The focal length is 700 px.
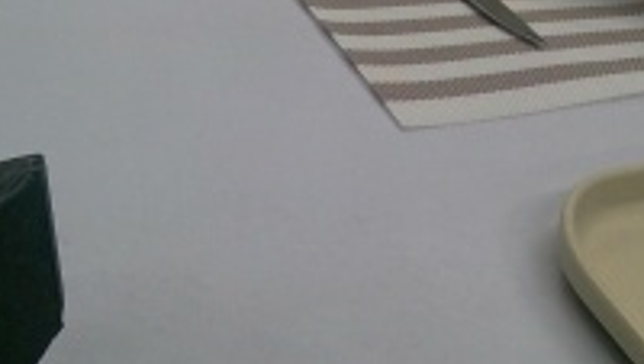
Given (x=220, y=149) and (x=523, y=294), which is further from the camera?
(x=220, y=149)

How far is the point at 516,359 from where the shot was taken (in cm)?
16.4

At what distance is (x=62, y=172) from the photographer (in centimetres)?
19.4

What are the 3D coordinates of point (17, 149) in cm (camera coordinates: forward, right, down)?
(19.9, -8.6, -0.9)

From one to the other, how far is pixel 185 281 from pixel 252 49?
0.11 meters

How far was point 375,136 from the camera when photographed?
224mm

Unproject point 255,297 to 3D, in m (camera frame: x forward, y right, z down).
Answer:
(0.169, -0.016, 0.028)

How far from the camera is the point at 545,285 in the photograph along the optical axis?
0.18 meters

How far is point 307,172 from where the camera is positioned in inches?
8.15

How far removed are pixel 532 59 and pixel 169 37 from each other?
0.14 meters

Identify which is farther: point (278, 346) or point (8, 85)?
point (8, 85)

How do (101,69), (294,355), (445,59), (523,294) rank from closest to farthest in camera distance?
(294,355) → (523,294) → (101,69) → (445,59)

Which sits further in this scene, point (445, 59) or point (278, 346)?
point (445, 59)

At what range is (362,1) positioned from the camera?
296 mm

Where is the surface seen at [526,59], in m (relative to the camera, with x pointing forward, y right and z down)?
(0.279, 0.082, -0.049)

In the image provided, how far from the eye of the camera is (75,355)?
0.497 ft

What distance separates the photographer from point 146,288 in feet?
0.55

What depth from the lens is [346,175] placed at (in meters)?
0.21

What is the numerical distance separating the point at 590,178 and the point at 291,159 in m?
0.09

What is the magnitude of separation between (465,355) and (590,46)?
7.23 inches

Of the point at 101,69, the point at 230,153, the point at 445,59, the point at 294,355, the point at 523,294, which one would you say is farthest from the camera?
the point at 445,59

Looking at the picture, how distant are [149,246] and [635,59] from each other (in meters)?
0.22
